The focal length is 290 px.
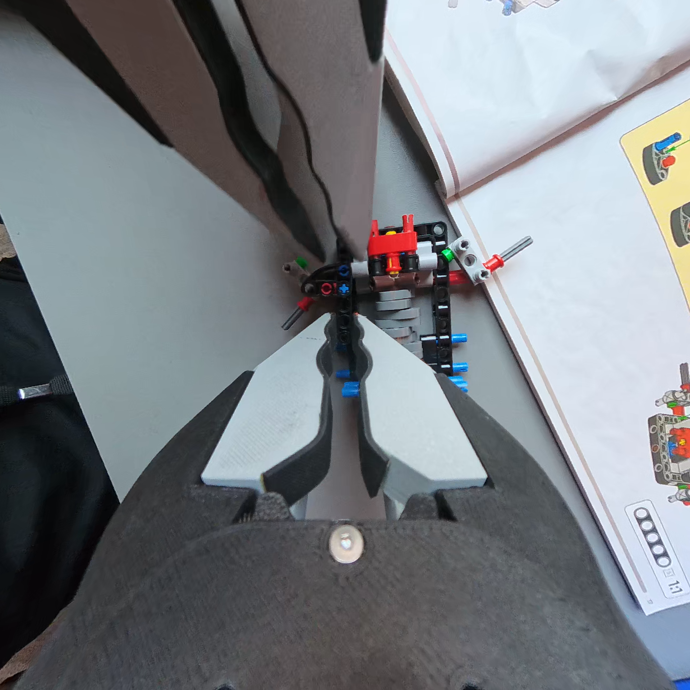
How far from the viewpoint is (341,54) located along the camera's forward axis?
0.067 meters

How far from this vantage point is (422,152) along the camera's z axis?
14.9cm

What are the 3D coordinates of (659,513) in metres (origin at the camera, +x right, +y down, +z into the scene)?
(0.172, 0.092, 0.158)

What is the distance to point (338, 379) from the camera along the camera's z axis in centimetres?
17.2

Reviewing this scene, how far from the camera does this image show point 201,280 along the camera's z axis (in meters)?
0.174

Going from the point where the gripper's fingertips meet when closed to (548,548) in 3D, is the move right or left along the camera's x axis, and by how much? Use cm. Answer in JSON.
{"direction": "right", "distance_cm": 3.8}

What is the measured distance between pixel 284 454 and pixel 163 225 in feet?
0.554

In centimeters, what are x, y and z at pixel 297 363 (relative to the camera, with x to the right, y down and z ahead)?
(-1.6, 0.6, 10.0)

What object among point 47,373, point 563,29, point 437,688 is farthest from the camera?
point 47,373

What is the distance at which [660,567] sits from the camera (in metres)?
0.162

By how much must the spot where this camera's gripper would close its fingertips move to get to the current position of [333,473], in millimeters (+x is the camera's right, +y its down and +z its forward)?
(-7, 95, 30)

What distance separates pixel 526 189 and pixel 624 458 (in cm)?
15.1

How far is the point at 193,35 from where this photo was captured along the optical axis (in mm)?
67

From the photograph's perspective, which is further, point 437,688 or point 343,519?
point 343,519

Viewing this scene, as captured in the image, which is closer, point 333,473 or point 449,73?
point 449,73

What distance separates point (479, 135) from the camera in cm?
13.1

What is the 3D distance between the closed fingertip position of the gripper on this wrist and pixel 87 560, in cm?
30.0

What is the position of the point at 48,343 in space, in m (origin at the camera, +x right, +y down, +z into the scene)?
(-0.240, -0.002, 0.235)

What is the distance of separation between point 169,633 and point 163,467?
0.109ft

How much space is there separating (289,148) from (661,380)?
0.702 feet

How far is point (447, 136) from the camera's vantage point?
132 millimetres

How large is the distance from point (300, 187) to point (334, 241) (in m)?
0.028

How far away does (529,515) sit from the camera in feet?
0.190

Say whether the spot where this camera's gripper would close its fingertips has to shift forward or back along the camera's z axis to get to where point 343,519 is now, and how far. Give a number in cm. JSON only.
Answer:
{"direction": "forward", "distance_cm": 3.4}

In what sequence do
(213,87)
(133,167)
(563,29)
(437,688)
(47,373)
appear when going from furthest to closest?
(47,373) → (133,167) → (563,29) → (213,87) → (437,688)

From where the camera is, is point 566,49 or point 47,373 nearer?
point 566,49

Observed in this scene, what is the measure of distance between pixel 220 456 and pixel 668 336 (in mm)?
208
